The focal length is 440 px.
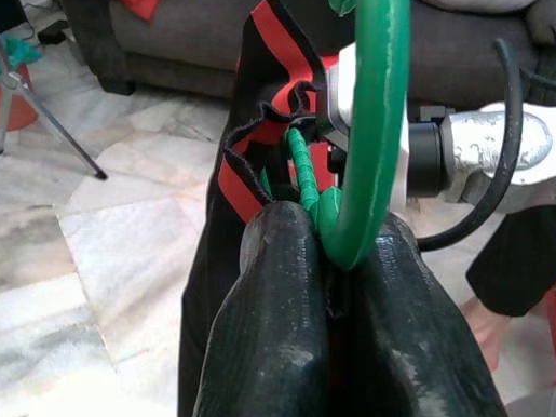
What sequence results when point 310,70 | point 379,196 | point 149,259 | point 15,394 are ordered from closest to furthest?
point 379,196
point 310,70
point 15,394
point 149,259

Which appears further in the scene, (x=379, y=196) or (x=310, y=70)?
(x=310, y=70)

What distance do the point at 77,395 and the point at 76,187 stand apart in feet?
2.05

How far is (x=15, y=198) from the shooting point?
1244mm

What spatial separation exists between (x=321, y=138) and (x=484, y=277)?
2.190ft

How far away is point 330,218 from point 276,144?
3.82 inches

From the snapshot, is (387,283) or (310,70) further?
(310,70)

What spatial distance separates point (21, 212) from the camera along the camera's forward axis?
47.48 inches

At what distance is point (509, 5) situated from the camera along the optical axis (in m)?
1.17

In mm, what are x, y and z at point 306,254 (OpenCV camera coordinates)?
(4, 7, 67)

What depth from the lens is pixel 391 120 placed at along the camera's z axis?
0.06m

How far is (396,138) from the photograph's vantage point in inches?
2.20

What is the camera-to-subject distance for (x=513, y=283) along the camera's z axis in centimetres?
71.7

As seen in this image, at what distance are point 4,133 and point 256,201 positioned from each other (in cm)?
147.5

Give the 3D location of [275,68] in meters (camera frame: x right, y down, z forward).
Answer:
(-0.001, -0.076, 0.236)

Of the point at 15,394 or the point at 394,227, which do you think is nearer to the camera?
the point at 394,227

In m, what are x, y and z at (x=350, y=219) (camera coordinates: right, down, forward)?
(0.010, 0.002, 0.062)

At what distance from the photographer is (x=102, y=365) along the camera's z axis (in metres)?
0.93

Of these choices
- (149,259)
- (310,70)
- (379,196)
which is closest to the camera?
(379,196)

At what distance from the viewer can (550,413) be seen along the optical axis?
347mm

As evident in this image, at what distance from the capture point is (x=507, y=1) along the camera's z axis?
115.9 centimetres

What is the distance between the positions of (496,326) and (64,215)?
3.573 feet
